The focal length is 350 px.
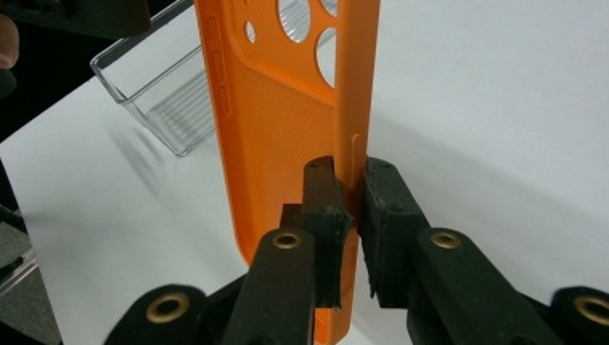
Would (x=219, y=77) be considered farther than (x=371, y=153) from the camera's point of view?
No

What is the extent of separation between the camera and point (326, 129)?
94mm

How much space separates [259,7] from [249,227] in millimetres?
107

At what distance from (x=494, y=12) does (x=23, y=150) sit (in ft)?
1.664

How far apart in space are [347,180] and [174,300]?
47 millimetres

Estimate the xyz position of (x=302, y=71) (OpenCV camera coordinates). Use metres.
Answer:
(0.000, -0.027, 0.093)

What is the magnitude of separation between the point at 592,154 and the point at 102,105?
45.6 cm

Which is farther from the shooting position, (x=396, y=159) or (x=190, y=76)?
(x=190, y=76)

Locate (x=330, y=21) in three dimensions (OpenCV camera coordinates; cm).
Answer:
(0.6, -3.6, 8.1)

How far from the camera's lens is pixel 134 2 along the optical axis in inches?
3.95

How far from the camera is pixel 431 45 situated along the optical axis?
29.6 cm

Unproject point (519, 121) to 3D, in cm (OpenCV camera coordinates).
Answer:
(14.7, -3.5, 23.0)

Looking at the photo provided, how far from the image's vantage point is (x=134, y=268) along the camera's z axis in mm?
262

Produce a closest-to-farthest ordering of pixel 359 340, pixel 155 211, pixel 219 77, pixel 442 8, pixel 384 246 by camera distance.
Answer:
1. pixel 384 246
2. pixel 219 77
3. pixel 359 340
4. pixel 155 211
5. pixel 442 8

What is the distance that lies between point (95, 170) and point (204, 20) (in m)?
0.292

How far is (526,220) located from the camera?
0.640 ft

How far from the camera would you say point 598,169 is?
7.77 inches

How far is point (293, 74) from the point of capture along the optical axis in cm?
9.6

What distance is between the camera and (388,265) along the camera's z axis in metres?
0.074

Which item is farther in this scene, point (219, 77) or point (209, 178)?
point (209, 178)

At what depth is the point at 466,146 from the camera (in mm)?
233

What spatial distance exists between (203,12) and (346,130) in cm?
6.2

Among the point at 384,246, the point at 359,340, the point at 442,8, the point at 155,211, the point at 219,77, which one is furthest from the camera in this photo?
the point at 442,8
